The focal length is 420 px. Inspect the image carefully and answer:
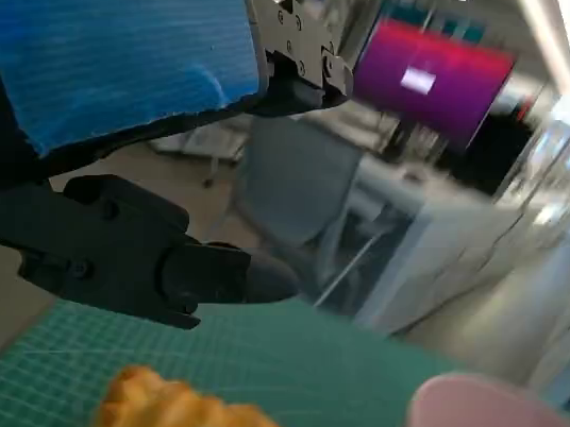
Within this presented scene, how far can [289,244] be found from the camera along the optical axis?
1.173 metres

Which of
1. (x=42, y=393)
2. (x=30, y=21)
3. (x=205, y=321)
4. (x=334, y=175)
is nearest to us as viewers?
(x=30, y=21)

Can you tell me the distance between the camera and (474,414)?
0.280 m

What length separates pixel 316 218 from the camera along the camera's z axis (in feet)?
3.648

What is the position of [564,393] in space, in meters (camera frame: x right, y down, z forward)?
(0.633, 0.410, 0.961)

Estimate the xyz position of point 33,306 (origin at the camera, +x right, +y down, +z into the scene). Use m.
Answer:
(-0.182, 0.067, 0.292)

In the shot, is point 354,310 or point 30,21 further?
point 354,310

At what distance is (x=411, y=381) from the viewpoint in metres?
0.431

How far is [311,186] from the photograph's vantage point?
43.21 inches

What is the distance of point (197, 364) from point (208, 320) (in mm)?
60

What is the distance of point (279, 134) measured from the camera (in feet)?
3.646

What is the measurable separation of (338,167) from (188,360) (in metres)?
0.796

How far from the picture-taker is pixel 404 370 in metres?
0.446

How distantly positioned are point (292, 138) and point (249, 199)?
226 millimetres

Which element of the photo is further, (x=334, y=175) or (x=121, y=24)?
(x=334, y=175)

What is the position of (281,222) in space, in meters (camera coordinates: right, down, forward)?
(-0.011, 0.025, 1.168)

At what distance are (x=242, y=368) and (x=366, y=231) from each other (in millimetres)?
934

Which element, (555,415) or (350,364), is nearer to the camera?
(555,415)

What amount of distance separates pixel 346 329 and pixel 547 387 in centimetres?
80.3

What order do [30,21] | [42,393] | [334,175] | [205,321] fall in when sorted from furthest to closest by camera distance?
[334,175]
[205,321]
[42,393]
[30,21]

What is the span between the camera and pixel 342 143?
3.396 feet

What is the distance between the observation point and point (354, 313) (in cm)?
130.1

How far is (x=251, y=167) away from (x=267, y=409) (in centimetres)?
91.4
